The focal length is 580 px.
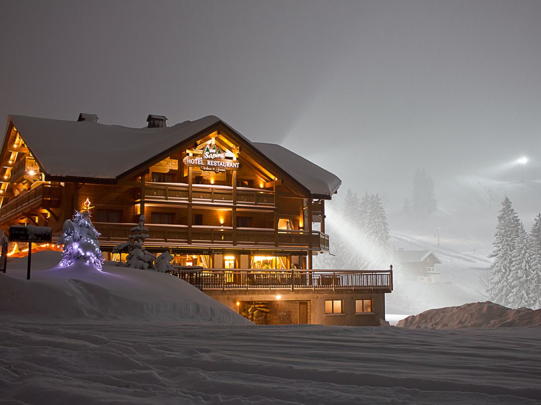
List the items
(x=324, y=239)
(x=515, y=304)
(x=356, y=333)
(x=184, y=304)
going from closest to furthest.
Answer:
(x=356, y=333) < (x=184, y=304) < (x=324, y=239) < (x=515, y=304)

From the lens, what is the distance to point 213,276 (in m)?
30.7

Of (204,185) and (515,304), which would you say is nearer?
(204,185)

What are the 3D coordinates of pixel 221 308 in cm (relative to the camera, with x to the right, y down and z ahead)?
(-173, 376, 2075)

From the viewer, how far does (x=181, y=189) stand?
38.2 metres

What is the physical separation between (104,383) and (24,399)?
90 cm

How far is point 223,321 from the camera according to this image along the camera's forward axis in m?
19.4

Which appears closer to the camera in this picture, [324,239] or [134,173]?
[134,173]

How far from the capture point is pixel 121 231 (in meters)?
35.7

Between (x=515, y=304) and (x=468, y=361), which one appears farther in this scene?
(x=515, y=304)

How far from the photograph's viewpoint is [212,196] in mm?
39064

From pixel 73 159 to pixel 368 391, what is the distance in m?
32.8

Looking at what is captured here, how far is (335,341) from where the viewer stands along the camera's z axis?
969 centimetres

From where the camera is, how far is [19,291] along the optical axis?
1628 centimetres

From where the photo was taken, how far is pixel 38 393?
637 centimetres

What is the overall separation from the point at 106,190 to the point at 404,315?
47886mm

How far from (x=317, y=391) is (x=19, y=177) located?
39838 millimetres

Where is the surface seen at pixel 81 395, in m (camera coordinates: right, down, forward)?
(-2.00, 2.04, 6.19)

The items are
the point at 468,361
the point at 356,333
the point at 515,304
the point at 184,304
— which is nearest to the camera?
the point at 468,361

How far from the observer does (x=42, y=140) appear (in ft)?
125

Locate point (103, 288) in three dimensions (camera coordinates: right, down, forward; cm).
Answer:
(-509, 261, 1782)

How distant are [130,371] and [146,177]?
33.1m

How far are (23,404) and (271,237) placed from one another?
3377 centimetres
